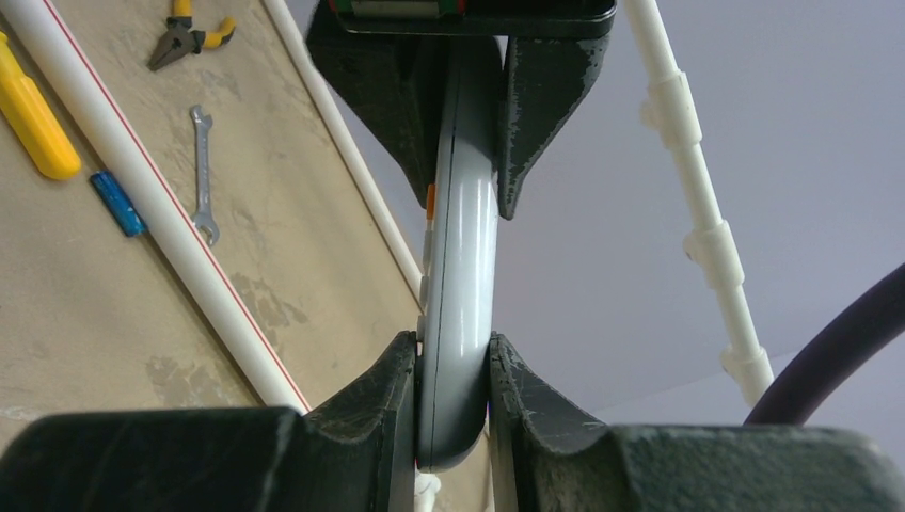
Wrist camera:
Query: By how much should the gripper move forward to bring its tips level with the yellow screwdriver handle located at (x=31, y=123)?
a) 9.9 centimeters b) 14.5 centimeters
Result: b
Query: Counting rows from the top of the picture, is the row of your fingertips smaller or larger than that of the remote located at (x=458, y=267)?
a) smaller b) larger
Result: b
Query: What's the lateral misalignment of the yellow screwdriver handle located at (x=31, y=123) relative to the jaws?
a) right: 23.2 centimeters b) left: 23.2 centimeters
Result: b
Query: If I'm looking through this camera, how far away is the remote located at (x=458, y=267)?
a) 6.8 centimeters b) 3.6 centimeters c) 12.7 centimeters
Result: c
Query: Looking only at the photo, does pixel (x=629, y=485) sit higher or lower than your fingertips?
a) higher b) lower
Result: b
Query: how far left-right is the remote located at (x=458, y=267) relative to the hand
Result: right: 0.1 centimeters
